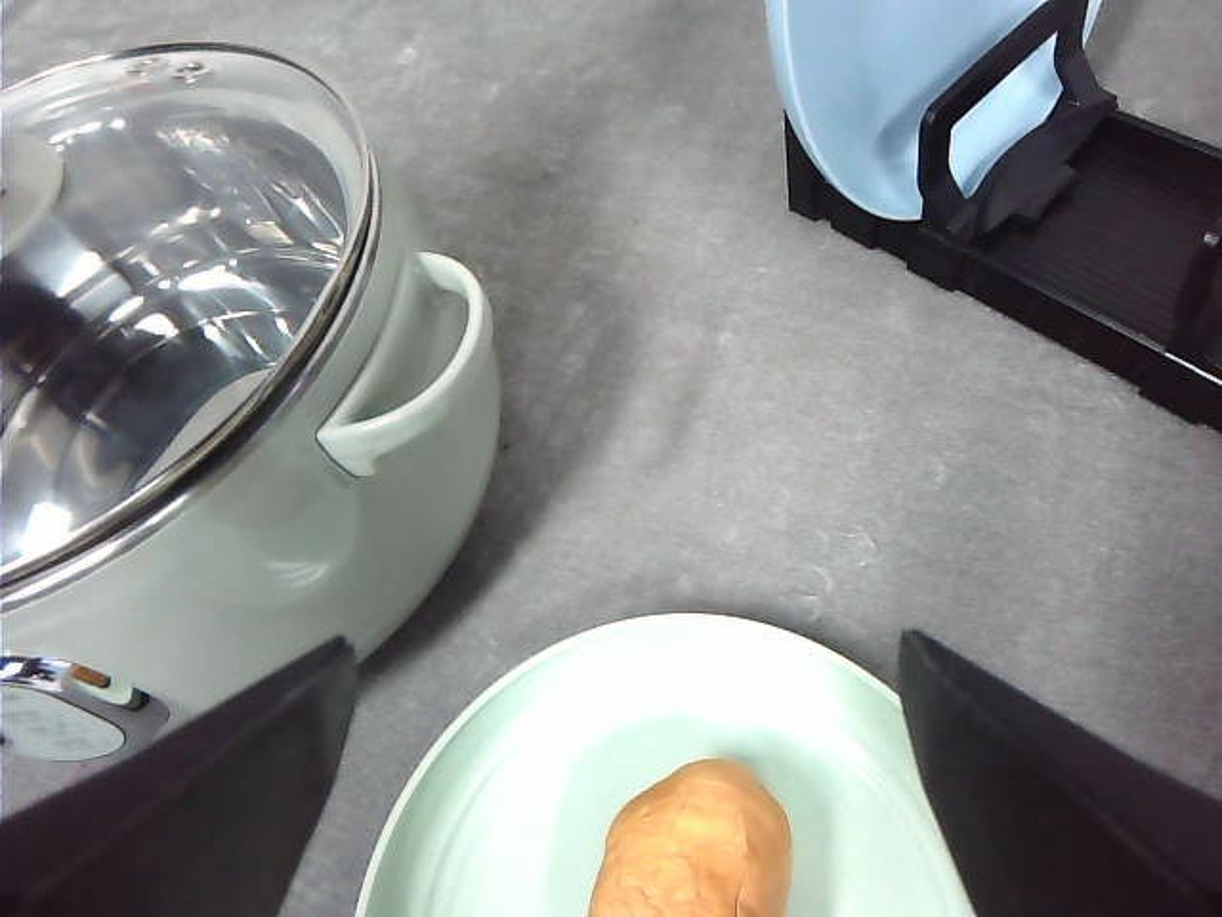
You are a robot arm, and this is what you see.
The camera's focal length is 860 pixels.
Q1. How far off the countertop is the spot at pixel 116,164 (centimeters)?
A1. Roughly 11.7 centimetres.

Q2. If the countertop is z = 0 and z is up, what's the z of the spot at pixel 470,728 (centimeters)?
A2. Roughly 2.5 centimetres.

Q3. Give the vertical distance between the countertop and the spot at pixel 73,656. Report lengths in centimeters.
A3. Roughly 10.6 centimetres.

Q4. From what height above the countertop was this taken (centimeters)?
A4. Roughly 30.9 centimetres.

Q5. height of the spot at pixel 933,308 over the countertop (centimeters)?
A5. Roughly 0.0 centimetres.

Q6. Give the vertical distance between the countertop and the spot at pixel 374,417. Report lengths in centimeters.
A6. Roughly 11.2 centimetres.

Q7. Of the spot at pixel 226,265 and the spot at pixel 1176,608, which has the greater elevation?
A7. The spot at pixel 226,265.

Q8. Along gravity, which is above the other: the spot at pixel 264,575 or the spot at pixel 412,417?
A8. The spot at pixel 412,417.

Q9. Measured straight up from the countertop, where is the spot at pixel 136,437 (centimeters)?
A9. Roughly 3.3 centimetres.

